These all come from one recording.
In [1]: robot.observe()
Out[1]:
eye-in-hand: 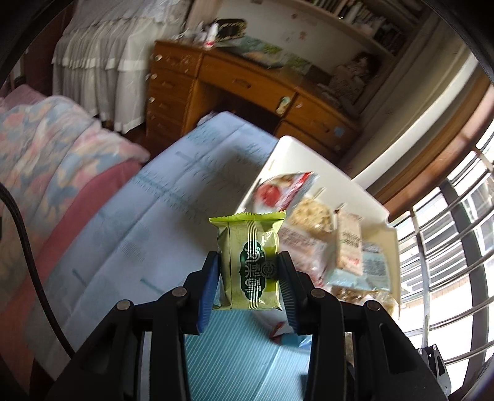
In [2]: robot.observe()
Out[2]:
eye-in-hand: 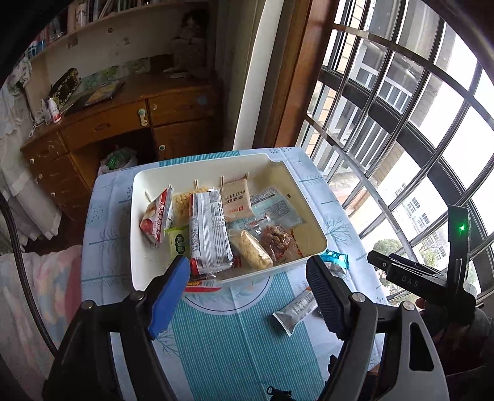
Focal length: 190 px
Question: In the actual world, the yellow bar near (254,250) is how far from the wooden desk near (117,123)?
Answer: 829 mm

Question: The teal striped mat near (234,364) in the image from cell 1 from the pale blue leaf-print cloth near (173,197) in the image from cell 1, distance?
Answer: 250 mm

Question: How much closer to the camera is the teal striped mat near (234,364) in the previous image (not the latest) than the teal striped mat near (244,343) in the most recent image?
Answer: 86 mm

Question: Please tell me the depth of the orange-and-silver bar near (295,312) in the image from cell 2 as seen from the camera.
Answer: 285 mm

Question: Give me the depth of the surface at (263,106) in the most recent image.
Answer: 677 mm

